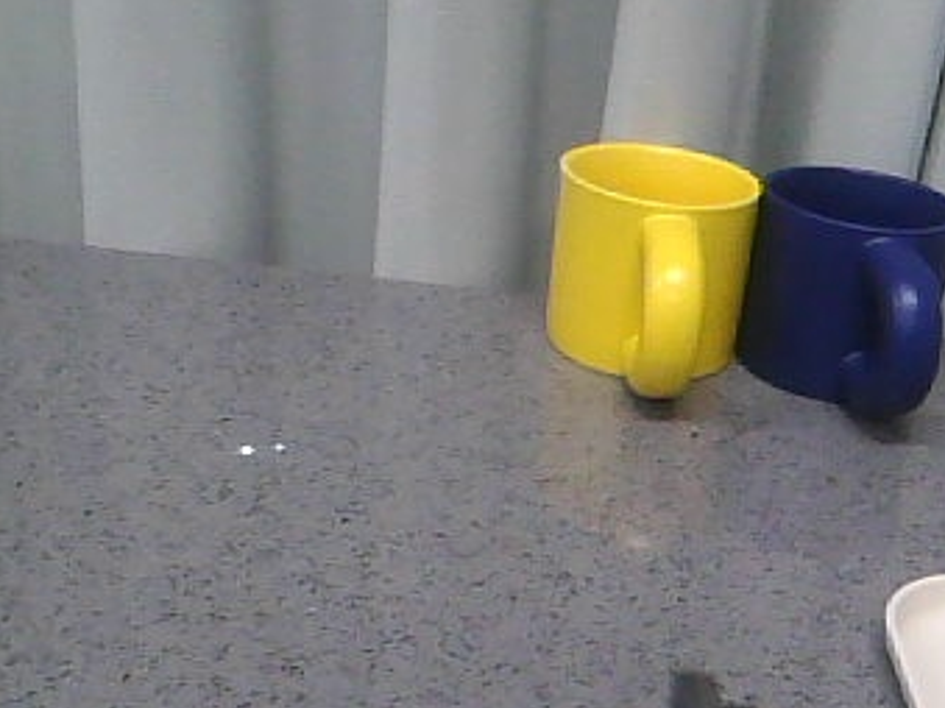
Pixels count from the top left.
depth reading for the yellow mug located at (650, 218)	559 mm.
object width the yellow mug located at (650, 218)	84 mm.
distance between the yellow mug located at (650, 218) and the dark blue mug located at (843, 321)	94 mm.
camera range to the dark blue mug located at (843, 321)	582 mm.
